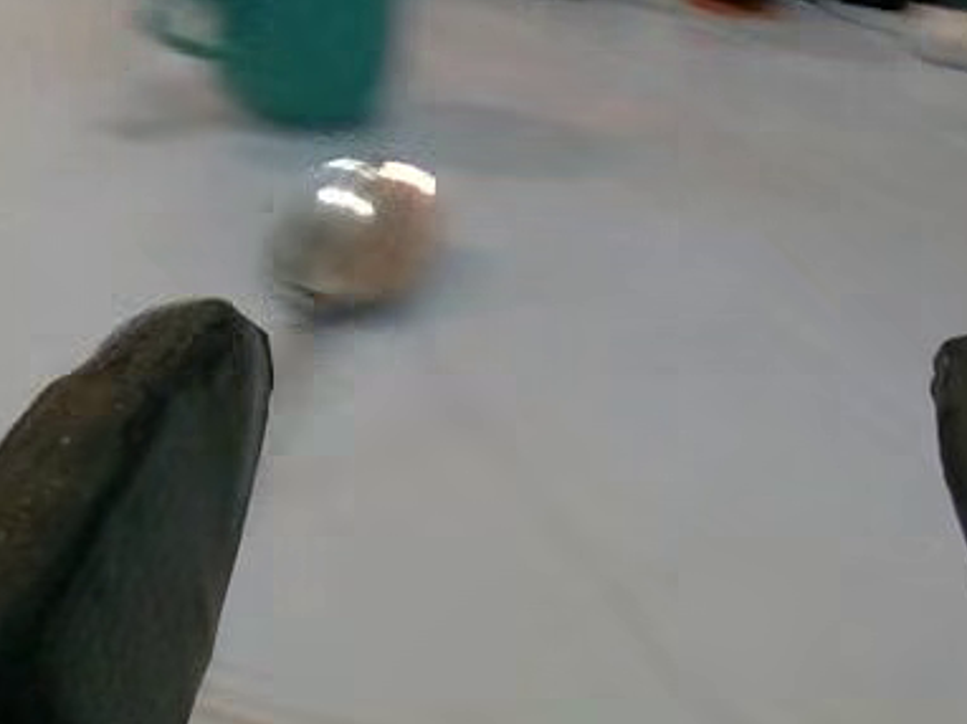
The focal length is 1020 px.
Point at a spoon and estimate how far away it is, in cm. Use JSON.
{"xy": [350, 226], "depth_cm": 27.2}
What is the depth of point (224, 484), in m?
0.087
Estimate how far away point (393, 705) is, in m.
0.165
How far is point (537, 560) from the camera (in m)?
0.197
